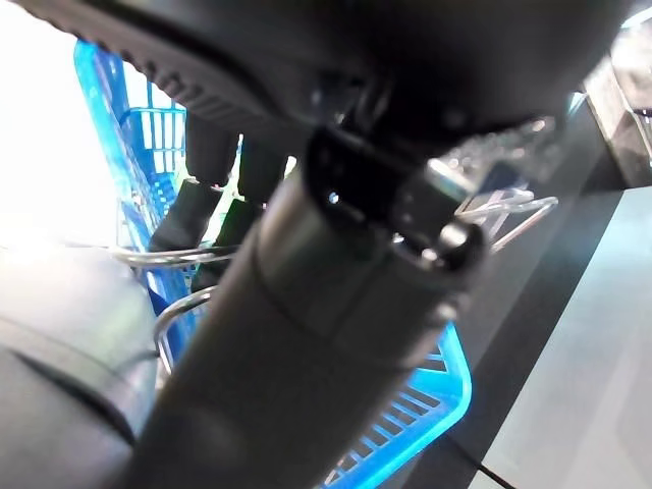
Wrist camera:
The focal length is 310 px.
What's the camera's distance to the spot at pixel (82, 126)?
45.7 cm

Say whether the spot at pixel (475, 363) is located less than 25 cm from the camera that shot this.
no

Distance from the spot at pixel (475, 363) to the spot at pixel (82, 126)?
78.0 cm

